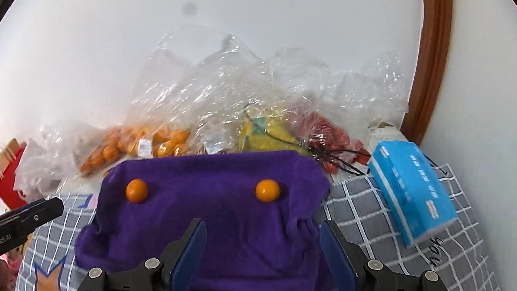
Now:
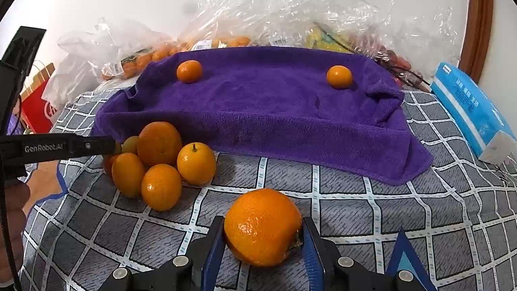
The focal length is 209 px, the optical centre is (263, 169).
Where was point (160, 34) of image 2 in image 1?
[106, 130]
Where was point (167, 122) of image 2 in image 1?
hidden
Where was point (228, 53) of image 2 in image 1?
[168, 164]
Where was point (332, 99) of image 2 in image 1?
[260, 222]
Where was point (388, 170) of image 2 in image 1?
out of view
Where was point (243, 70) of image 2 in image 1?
[184, 182]
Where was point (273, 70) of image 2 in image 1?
[209, 181]
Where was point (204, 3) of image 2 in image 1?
[138, 97]
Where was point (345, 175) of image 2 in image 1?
out of view
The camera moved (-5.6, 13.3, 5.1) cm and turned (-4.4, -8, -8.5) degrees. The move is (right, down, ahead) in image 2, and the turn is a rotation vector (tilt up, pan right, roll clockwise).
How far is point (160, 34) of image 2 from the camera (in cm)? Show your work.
Same point in image 1: (106, 130)
Lens distortion: too large to triangulate
Depth ≈ 35.4 cm
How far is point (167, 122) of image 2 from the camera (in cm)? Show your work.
Same point in image 1: hidden, so can't triangulate
Depth ≈ 17.1 cm
